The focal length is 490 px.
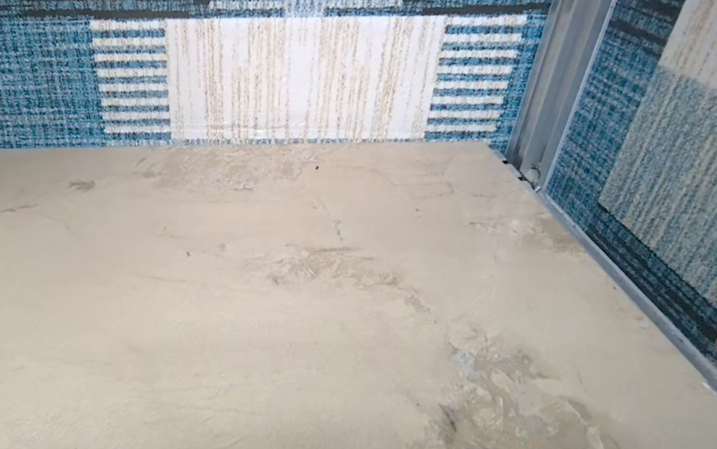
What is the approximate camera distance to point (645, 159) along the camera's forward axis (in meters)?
0.444

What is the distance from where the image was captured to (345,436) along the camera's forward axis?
9.45 inches

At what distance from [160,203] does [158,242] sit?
0.160 ft

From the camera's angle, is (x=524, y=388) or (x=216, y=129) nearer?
(x=524, y=388)

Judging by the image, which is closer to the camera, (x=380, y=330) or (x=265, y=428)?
(x=265, y=428)

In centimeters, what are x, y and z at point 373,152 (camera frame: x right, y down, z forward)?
(0.9, -6.3, 48.4)

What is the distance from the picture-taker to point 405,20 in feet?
1.538

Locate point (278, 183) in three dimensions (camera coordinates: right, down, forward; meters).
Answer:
(-0.069, -0.032, 0.413)

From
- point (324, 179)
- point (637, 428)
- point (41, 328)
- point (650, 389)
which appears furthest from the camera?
point (324, 179)

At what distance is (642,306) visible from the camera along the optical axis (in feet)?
1.199

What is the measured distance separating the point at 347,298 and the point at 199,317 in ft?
0.303

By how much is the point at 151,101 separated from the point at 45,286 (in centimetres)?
22.9

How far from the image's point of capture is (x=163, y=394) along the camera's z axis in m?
0.234

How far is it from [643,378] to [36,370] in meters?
0.319

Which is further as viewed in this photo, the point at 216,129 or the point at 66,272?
the point at 216,129

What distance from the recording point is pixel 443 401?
0.269 metres

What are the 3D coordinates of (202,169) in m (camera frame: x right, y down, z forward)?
(-0.137, -0.045, 0.414)

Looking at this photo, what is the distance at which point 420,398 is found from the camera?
0.267m

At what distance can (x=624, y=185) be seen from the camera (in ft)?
1.520

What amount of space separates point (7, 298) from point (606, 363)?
34.5 centimetres

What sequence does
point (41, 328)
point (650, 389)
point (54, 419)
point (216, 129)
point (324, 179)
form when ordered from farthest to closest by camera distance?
point (216, 129) → point (324, 179) → point (650, 389) → point (41, 328) → point (54, 419)

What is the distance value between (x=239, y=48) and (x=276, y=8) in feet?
0.153

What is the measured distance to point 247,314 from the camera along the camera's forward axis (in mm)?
289
